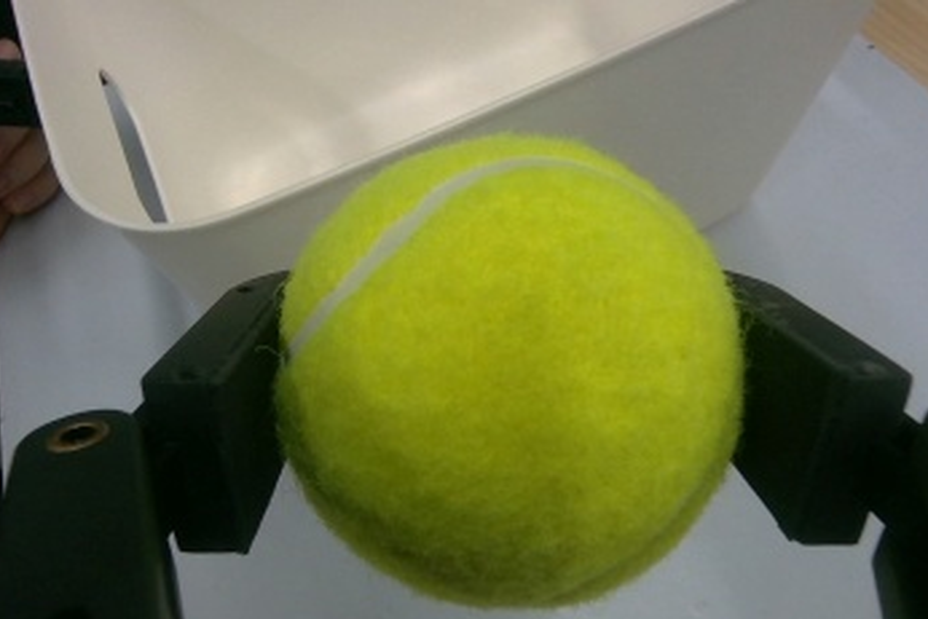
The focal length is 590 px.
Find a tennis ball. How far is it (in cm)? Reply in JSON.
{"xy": [510, 365], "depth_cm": 7.0}
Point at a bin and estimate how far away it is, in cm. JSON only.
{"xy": [400, 92], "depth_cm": 32.8}
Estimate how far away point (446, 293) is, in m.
0.072
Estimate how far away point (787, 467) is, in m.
0.080
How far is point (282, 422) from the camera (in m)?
0.084
